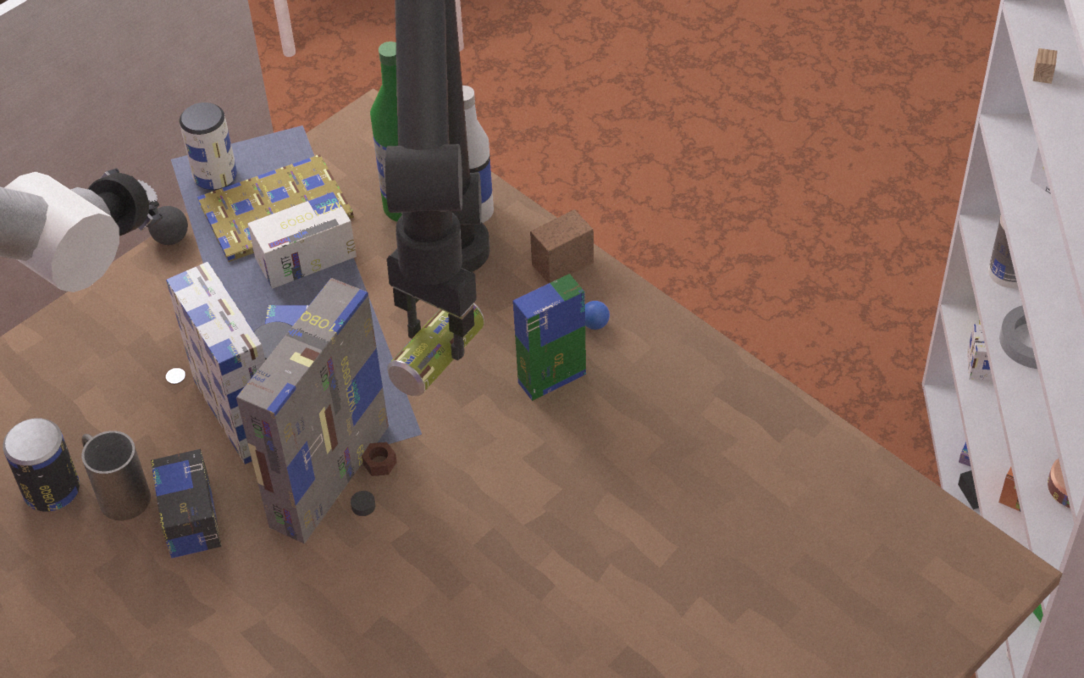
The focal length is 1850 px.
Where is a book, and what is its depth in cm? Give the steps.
Position in the image: (265, 201)
Opposite edges: (213, 229), (337, 185)
Span in the image = sqrt((337 - 213)^2 + (229 - 185)^2) = 132 px
Physical span ≈ 19.4 cm
Depth = focal length * physical span / span in the image = 1850 * 19.4 / 132 = 271.9 cm
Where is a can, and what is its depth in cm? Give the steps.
Position in the image: (41, 464)
Opposite edges: (24, 421), (59, 509)
Span in the image = sqrt((59 - 24)^2 + (509 - 421)^2) = 95 px
Physical span ≈ 12.5 cm
Depth = focal length * physical span / span in the image = 1850 * 12.5 / 95 = 243.4 cm
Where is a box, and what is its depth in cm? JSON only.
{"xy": [217, 346], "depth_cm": 228.4}
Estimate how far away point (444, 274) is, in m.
2.071
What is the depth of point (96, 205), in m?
2.338
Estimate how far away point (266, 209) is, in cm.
270.8
